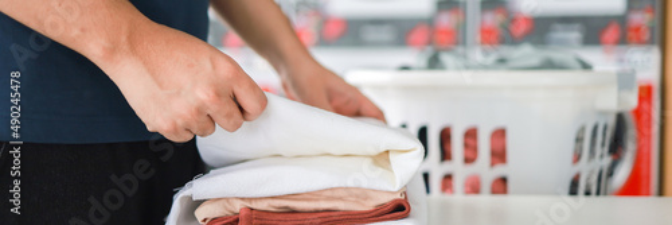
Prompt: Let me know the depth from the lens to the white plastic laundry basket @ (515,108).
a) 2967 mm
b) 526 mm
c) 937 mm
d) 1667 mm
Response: d

